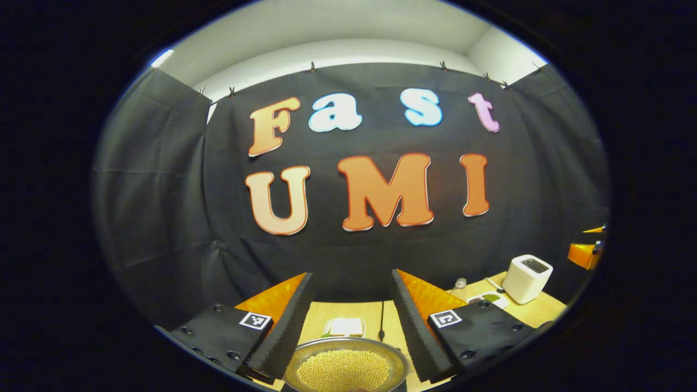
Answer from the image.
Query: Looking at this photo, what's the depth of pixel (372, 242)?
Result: 0.561 m
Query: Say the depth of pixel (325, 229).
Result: 0.576 m
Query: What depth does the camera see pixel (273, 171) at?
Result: 0.591 m
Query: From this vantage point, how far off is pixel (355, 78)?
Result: 0.524 m
